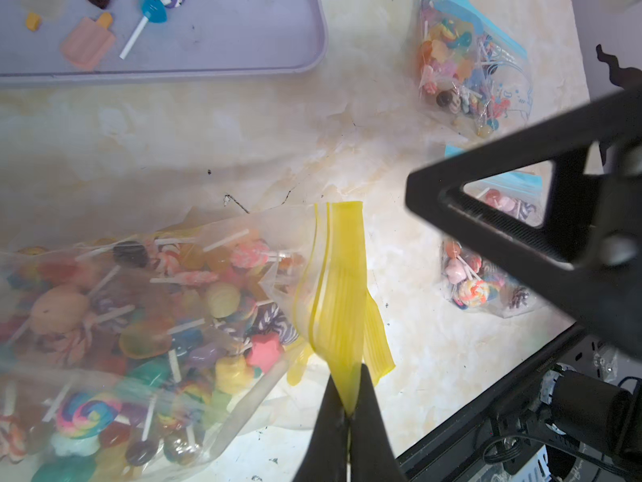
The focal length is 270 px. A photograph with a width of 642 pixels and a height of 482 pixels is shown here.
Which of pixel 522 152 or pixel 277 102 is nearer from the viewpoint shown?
pixel 522 152

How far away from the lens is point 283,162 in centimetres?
21.0

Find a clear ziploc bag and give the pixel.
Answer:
(124, 326)

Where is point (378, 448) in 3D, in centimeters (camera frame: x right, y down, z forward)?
(1.4, 4.5, 6.2)

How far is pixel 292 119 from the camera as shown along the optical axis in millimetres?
213

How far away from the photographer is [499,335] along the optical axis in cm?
28.3

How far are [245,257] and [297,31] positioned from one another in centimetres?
17.3

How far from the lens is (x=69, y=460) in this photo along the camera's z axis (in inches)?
5.89

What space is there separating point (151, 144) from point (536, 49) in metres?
0.45

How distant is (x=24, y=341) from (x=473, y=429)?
34.5 cm

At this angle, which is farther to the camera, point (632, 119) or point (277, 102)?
point (277, 102)

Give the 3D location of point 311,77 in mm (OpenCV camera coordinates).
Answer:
(-7, -126, 219)

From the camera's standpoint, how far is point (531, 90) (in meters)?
0.31

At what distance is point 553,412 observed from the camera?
27.9 centimetres

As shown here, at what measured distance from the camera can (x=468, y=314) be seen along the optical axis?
0.27 meters

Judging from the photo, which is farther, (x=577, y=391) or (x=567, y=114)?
(x=577, y=391)

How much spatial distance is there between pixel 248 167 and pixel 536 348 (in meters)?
0.37

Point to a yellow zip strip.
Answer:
(340, 291)

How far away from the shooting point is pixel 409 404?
0.24 m
